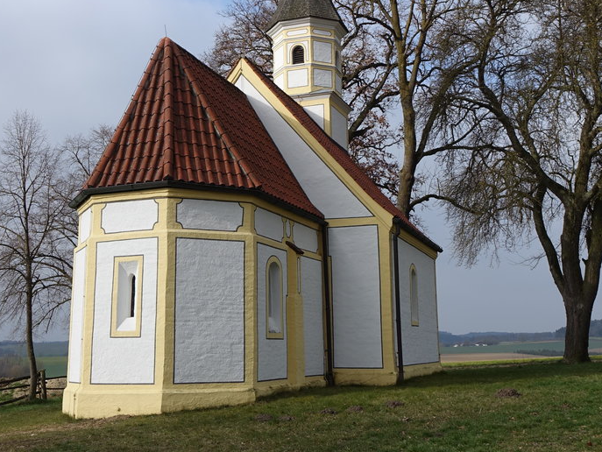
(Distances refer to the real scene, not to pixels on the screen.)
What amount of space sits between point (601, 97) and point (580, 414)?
14.0 m

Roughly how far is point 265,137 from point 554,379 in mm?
9483

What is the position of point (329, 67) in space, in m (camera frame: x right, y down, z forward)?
(0.95, -5.40, 25.02)

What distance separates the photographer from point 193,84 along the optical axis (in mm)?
16970

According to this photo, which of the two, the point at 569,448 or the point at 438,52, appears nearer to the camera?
the point at 569,448

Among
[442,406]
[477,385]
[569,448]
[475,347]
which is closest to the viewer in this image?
[569,448]

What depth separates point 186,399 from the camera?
1460 cm

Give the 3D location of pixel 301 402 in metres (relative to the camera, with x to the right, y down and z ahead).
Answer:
(0.00, 3.60, 15.52)

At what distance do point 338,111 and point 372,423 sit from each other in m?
14.5

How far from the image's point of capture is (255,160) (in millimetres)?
17421

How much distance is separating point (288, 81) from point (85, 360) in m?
13.3

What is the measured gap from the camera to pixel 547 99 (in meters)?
25.0

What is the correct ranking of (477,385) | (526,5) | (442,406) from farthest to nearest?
(526,5) → (477,385) → (442,406)

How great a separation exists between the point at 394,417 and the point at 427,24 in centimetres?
1839

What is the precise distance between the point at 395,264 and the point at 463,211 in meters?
9.03

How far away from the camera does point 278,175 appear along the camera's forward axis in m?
18.8

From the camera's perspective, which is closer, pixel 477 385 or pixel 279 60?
pixel 477 385

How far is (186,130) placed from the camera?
16133 mm

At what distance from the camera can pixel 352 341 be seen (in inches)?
785

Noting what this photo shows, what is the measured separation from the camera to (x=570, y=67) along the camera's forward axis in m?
23.0

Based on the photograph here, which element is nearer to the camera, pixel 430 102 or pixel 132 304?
pixel 132 304

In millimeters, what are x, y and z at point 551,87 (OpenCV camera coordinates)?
(8179, -4562, 24571)

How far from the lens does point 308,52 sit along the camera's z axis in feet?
81.0
